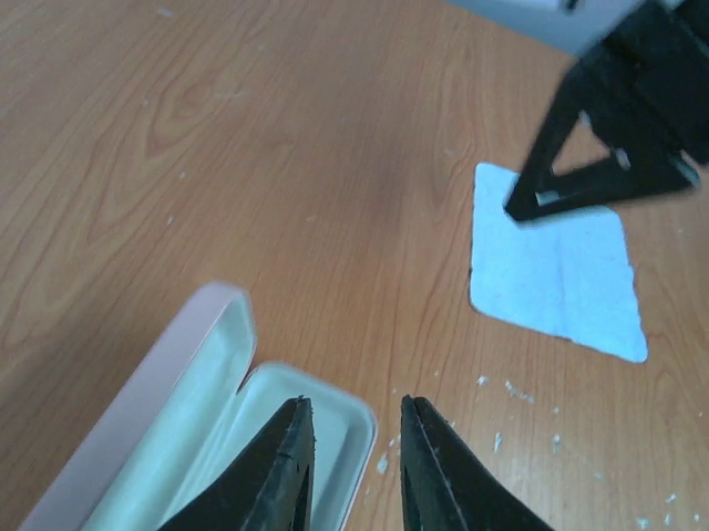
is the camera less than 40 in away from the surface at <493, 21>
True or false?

true

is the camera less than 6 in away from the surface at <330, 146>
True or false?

false

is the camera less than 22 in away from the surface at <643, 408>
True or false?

true

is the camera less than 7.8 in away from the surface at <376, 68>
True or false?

false

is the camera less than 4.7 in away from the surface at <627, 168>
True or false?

false

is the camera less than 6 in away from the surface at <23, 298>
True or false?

false

